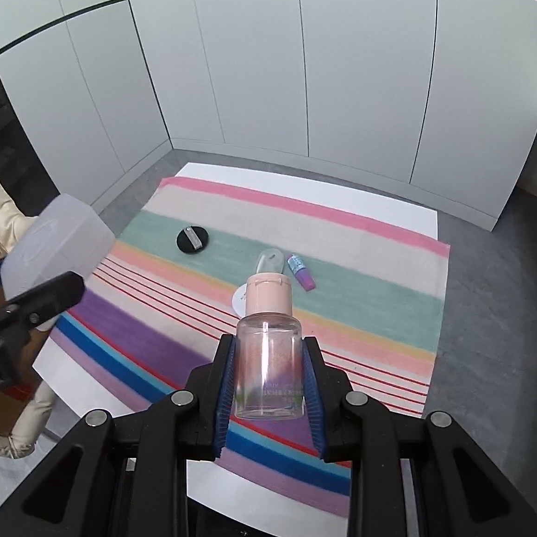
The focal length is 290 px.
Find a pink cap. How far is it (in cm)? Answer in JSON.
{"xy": [267, 291], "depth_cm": 11.5}
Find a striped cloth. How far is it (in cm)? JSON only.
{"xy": [153, 312], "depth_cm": 38.9}
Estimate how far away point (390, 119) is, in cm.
89.0
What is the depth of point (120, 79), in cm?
107.0
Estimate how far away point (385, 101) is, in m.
0.842
